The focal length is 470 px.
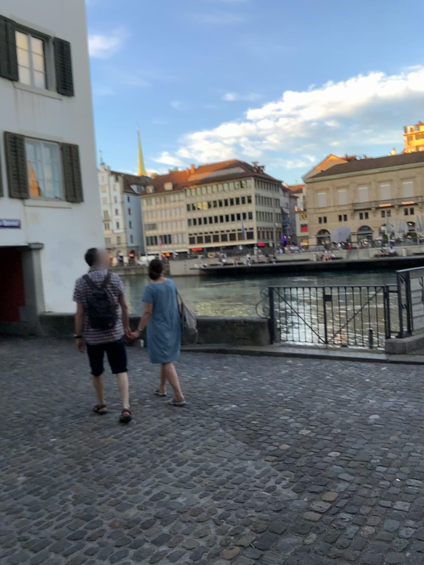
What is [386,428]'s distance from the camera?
13.0 feet

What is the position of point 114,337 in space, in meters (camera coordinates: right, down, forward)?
(-0.94, 0.60, 4.62)

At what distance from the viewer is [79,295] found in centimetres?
457

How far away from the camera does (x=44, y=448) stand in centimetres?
393

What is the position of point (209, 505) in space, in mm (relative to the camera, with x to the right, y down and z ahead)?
(-7, 1361, 2811)

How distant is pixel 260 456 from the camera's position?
3502 mm

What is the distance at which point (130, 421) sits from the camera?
177 inches

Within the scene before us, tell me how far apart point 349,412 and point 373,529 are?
202cm

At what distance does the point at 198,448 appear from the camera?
147 inches

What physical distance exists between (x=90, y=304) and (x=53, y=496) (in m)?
1.91

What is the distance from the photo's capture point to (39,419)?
474cm

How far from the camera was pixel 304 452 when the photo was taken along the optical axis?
139 inches

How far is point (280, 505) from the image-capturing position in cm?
277

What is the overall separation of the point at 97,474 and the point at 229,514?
1.11 m

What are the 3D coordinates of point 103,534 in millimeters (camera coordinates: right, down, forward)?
(-580, 1395, 2561)

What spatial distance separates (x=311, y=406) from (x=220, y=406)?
3.01ft
